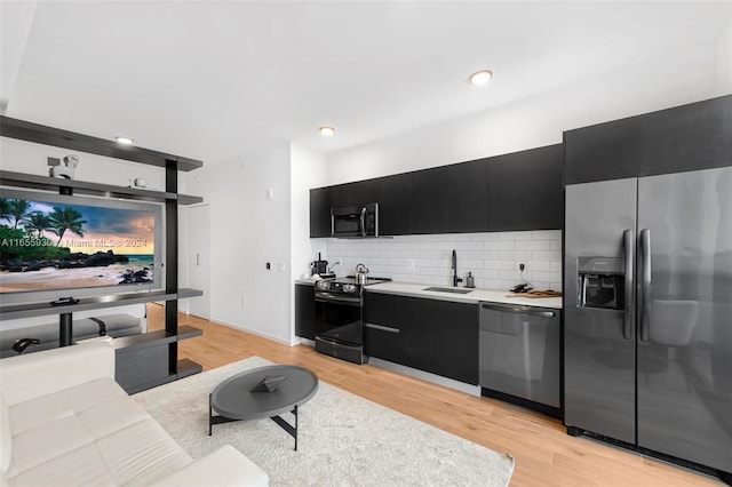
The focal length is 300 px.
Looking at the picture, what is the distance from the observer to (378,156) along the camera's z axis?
13.5 ft

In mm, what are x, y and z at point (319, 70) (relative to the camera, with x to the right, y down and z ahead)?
(-379, -1419, 2459)

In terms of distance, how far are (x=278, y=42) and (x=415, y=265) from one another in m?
2.66

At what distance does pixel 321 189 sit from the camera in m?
4.25

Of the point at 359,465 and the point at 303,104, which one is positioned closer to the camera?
the point at 359,465

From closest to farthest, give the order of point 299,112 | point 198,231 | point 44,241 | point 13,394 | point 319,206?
1. point 13,394
2. point 44,241
3. point 299,112
4. point 319,206
5. point 198,231

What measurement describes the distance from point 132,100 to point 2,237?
1.59m

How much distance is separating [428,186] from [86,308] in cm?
333

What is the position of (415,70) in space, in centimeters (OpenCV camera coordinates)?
(41, -143, 247)

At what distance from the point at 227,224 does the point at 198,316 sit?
6.56ft

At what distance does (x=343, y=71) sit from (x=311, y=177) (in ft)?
7.05

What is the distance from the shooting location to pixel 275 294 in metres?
4.39

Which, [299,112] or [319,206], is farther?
[319,206]

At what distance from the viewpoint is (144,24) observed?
76.0 inches

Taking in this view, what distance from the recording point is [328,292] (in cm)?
374

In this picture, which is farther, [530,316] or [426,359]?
[426,359]

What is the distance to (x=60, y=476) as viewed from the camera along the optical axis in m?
1.21

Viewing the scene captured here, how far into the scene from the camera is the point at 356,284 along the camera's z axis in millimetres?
3506

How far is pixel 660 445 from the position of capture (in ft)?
6.21

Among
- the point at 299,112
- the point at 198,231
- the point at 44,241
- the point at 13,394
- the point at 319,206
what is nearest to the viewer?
the point at 13,394

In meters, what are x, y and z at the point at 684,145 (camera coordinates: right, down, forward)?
(1.97, -0.60, 1.85)

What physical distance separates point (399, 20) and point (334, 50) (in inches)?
21.0

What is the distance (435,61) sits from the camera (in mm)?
2352
